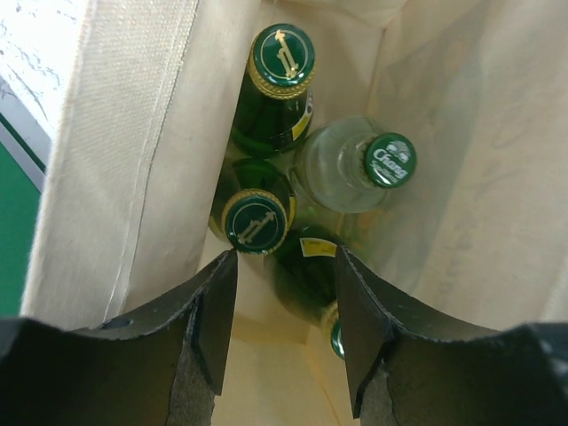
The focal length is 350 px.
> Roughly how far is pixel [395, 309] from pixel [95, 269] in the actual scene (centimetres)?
I get 7.5 cm.
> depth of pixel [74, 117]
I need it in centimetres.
7.5 cm.
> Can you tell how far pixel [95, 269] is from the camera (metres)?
0.087 m.
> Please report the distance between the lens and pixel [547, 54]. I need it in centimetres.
13.8 cm, roughly.
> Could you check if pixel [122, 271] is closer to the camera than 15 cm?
yes
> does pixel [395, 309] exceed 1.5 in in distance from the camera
yes
